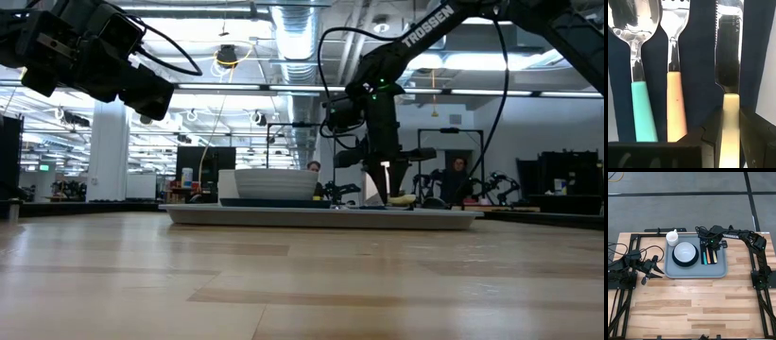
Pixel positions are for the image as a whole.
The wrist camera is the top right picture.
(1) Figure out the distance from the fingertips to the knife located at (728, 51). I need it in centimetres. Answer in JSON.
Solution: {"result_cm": 4.2}
